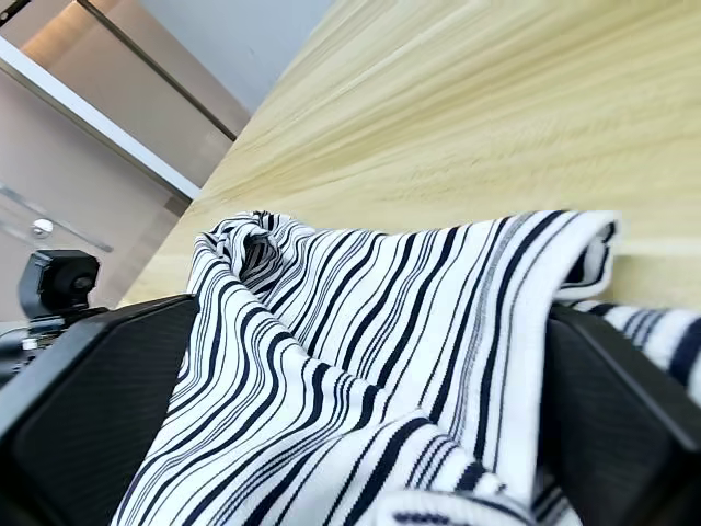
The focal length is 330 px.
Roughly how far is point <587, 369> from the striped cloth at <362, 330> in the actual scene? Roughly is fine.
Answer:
About 0.08 m.
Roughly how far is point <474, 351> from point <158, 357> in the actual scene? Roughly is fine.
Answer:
About 0.08 m.
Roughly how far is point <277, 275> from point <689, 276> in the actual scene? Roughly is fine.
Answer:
About 0.19 m.
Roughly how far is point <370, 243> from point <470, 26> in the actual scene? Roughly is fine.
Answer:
About 0.19 m.
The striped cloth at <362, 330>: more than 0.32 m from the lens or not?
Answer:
Nope.
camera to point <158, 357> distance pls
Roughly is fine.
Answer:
About 0.08 m.
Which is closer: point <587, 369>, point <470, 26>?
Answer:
Point <587, 369>.
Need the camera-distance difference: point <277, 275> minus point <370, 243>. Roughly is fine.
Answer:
About 0.06 m.
